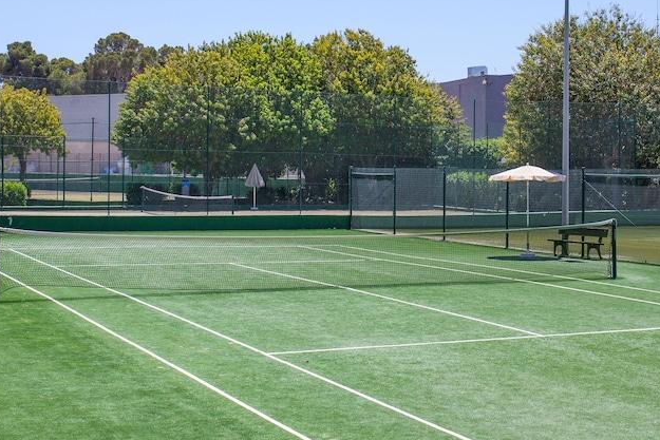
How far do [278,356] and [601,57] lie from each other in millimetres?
42088

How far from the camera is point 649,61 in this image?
5177cm

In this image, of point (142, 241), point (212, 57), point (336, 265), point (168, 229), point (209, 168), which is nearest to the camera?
point (336, 265)

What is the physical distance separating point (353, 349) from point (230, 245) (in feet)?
54.0

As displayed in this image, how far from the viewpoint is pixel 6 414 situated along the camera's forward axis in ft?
33.3

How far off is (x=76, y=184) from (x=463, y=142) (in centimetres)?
2229

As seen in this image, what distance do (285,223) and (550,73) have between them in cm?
2091

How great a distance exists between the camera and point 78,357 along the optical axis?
513 inches

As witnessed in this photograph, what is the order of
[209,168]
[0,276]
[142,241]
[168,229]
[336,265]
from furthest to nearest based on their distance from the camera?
[209,168] → [168,229] → [142,241] → [336,265] → [0,276]

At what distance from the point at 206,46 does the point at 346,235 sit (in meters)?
36.4

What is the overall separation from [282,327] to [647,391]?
581 centimetres

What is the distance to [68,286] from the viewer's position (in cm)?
1998

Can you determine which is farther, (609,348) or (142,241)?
(142,241)

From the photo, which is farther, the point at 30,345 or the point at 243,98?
the point at 243,98

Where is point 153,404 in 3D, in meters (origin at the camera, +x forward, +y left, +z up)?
(10.60, 1.76, -1.85)

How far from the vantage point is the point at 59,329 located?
49.1 ft

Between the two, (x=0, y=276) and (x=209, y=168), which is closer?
(x=0, y=276)

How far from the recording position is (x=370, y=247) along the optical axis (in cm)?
3072

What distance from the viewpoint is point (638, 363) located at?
13.1 meters

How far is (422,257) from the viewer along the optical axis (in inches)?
1083

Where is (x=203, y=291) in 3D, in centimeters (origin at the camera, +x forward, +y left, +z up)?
(1952, 235, -133)

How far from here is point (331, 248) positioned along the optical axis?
98.4 feet

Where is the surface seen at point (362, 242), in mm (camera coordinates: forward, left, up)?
(32531, -1015, -685)
